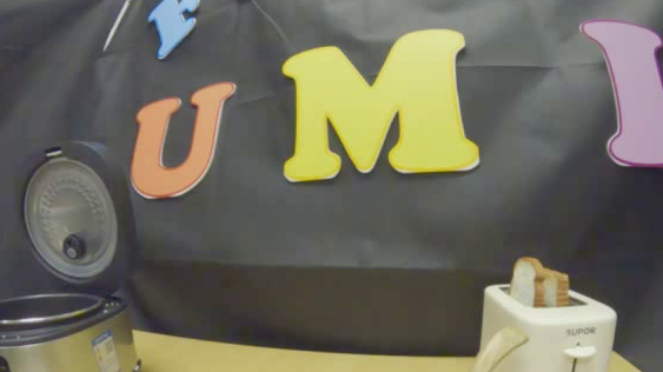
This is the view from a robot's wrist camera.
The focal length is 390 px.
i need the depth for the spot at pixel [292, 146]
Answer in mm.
about 759 mm
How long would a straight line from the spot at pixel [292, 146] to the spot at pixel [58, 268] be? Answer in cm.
about 49.5 cm
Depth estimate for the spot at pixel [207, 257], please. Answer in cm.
about 77.8 cm
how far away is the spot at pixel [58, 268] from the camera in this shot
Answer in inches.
about 20.2 in
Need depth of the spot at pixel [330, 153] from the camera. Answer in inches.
about 28.4 in
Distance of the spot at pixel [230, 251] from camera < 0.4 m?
no
